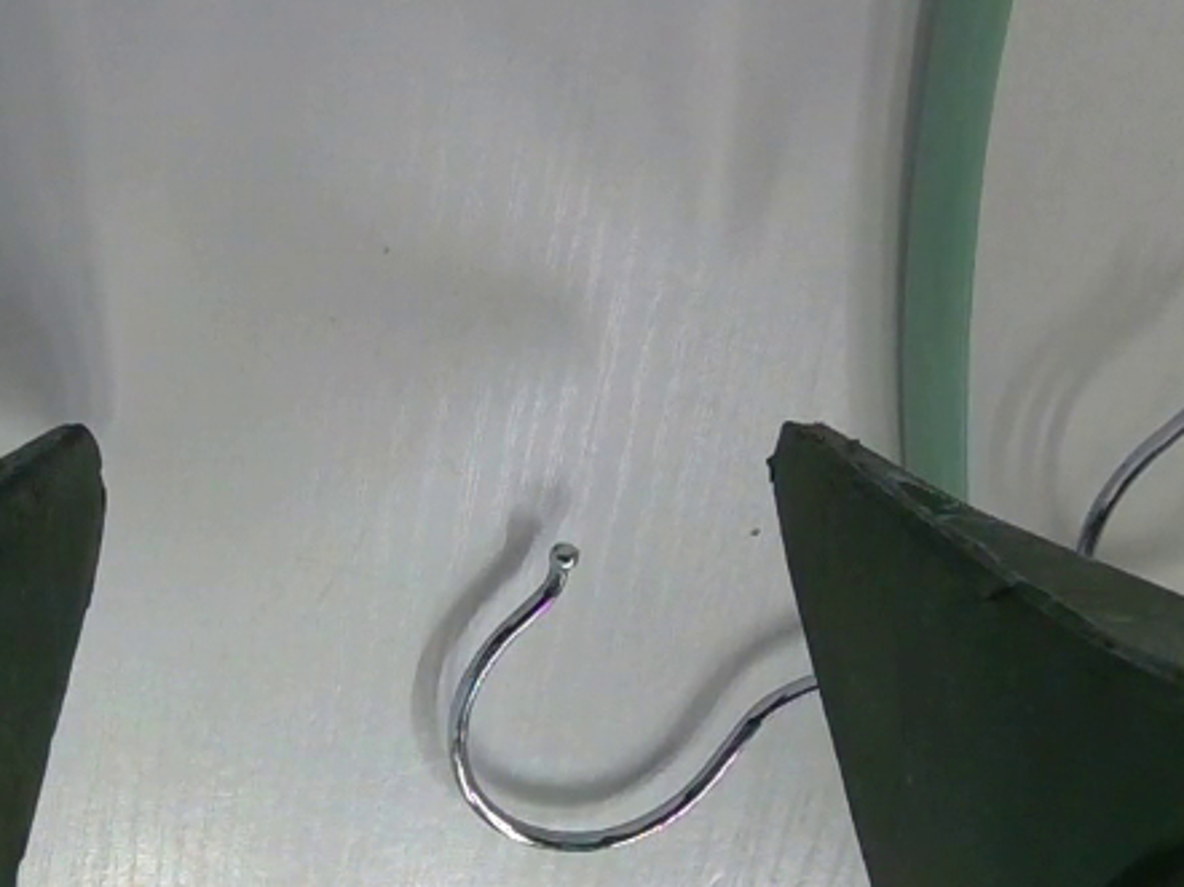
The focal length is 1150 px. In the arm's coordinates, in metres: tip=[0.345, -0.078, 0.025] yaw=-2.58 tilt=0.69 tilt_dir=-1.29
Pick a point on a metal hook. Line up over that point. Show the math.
Metal hook: pixel (464, 706)
Spot straight below the gripper: (412, 411)
Offset right in the picture ≈ 0.009 m
Offset up in the picture ≈ -0.050 m
Picture right, in the arm's axes = (cos(yaw), sin(yaw)) = (cos(-2.58), sin(-2.58)) = (-0.846, -0.533)
Picture up, in the arm's axes = (-sin(yaw), cos(yaw)) = (0.533, -0.846)
Move = offset right × picture right + offset up × picture up = 0.009 × (-0.846, -0.533) + (-0.050) × (0.533, -0.846) = (-0.034, 0.038) m
Target = tip + move = (0.345, -0.078) + (-0.034, 0.038) = (0.311, -0.040) m
Distance to move = √((-0.034)² + 0.038²) = 0.051 m
Lined up before moving (within 0.02 m)? 0.051 ≥ 0.02, so no
